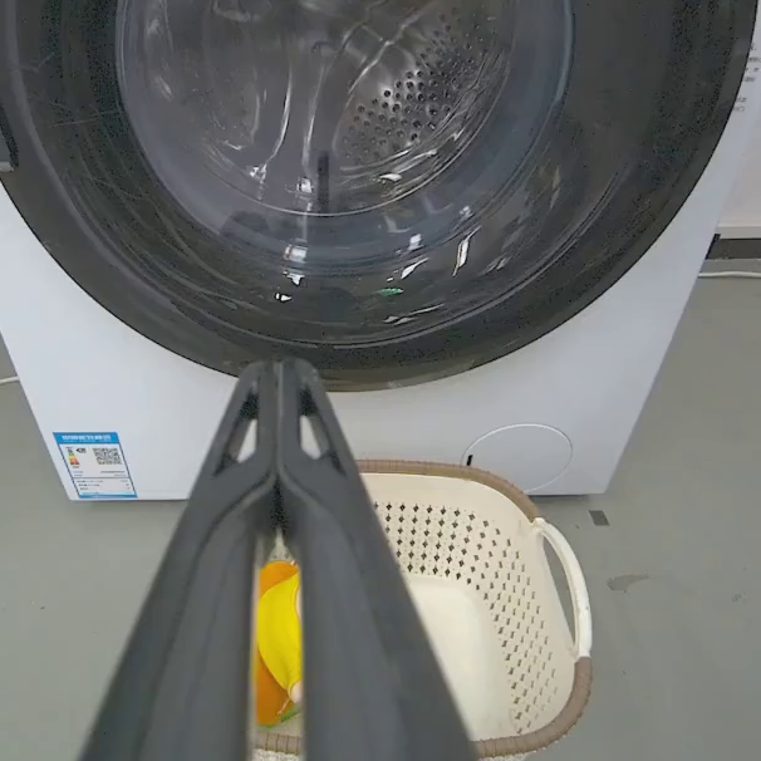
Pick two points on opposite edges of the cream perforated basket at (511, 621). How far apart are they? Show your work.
Actual span ≈ 23.0 cm
Opposite edges: (446, 465), (560, 737)
Span in pixels = √((560 - 446)² + (737 - 465)²) = 295 px
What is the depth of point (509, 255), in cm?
45.3
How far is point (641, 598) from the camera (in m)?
0.61
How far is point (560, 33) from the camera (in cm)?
41.0
